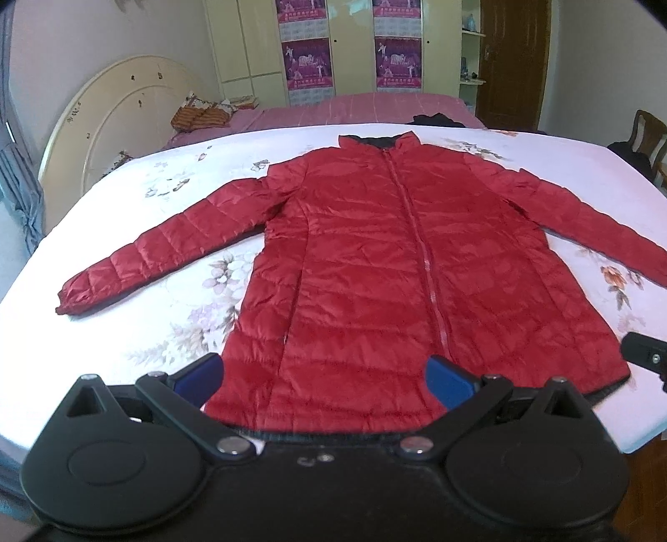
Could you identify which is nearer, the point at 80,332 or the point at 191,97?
the point at 80,332

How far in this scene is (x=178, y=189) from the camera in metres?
0.604

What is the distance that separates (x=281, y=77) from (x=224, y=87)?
0.509m

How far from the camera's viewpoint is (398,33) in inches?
71.20

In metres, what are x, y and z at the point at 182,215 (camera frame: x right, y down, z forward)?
(-0.261, -0.118, 0.504)

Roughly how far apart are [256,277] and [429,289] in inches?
8.12

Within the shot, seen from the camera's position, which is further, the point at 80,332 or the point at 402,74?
the point at 402,74

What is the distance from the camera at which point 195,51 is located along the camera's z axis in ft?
5.399

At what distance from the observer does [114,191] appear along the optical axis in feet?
2.170

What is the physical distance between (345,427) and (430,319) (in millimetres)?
140

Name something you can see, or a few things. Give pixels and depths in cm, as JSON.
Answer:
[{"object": "red puffer jacket", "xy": [375, 267], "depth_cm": 36.9}, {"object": "floral bedspread", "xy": [175, 317], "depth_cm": 35.8}]

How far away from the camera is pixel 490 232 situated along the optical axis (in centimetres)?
40.1

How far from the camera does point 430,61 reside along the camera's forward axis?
77.25 inches

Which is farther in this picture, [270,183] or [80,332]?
[270,183]

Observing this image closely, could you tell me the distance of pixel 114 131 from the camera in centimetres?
107.1

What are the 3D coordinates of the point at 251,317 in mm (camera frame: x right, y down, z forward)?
(-85, 39, 335)

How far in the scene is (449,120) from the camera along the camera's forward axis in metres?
1.236

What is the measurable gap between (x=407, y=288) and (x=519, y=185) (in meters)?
0.374
